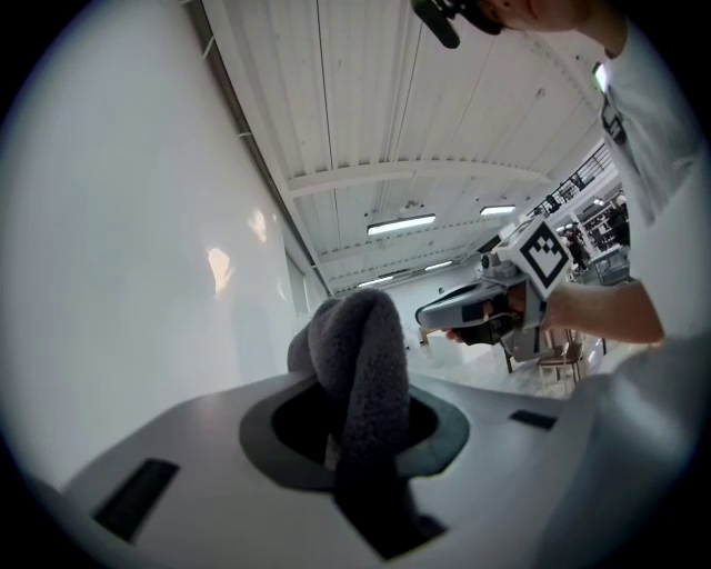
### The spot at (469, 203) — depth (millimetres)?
~2805 mm

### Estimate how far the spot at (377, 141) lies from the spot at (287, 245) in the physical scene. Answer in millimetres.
~1632 mm

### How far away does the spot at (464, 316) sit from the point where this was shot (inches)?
~6.6 in

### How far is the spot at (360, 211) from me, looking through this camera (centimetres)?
~235.6 cm

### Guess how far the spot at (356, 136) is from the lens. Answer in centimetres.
~125.7 cm

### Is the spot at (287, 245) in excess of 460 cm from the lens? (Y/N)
N

